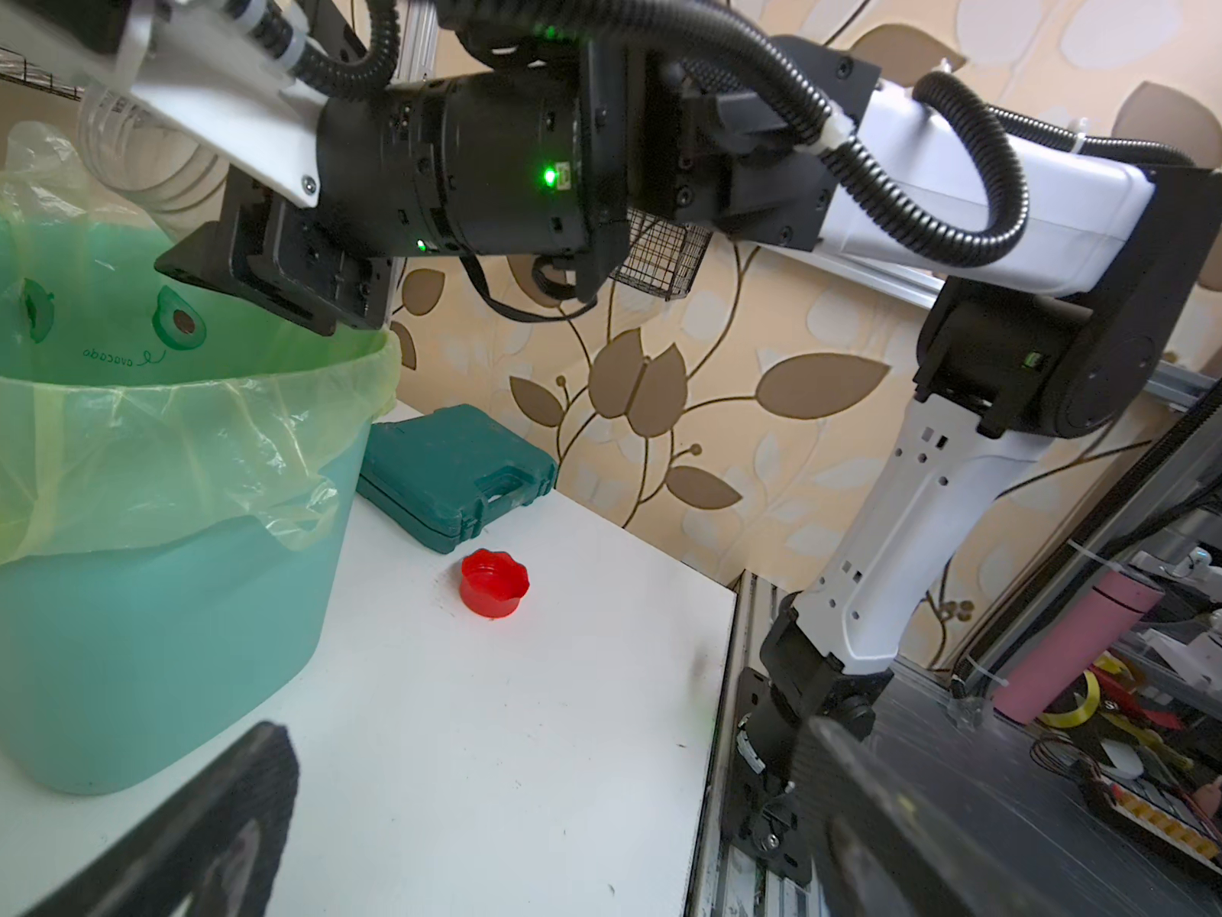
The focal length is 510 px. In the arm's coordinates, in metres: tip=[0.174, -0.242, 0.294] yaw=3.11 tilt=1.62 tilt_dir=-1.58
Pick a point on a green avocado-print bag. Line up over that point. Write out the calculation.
Green avocado-print bag: at (53, 444)
Going straight down, the gripper lands: below the picture
Offset right in the picture ~ -0.170 m
Offset up in the picture ~ 0.100 m
Picture right, in the arm's axes = (cos(yaw), sin(yaw)) = (cos(3.11), sin(3.11)) = (-1.000, 0.032)
Picture up, in the arm's axes = (-sin(yaw), cos(yaw)) = (-0.032, -1.000)
Move = offset right * picture right + offset up * picture up = -0.170 * (-1.000, 0.032) + 0.100 * (-0.032, -1.000) = (0.167, -0.105) m
Target = tip + move = (0.174, -0.242) + (0.167, -0.105) = (0.341, -0.347) m
Distance to move = sqrt(0.167**2 + (-0.105)**2) = 0.197 m
Lined up to begin with (within 0.02 m)? 0.197 >= 0.02, so no
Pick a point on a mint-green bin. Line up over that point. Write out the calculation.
Mint-green bin: at (130, 634)
Going straight down, the gripper lands: below the picture
Offset right in the picture ~ -0.164 m
Offset up in the picture ~ 0.125 m
Picture right, in the arm's axes = (cos(yaw), sin(yaw)) = (cos(3.11), sin(3.11)) = (-1.000, 0.032)
Picture up, in the arm's axes = (-sin(yaw), cos(yaw)) = (-0.032, -1.000)
Move = offset right * picture right + offset up * picture up = -0.164 * (-1.000, 0.032) + 0.125 * (-0.032, -1.000) = (0.160, -0.130) m
Target = tip + move = (0.174, -0.242) + (0.160, -0.130) = (0.334, -0.372) m
Distance to move = sqrt(0.160**2 + (-0.130)**2) = 0.206 m
Lined up to begin with (within 0.02 m)? 0.206 >= 0.02, so no
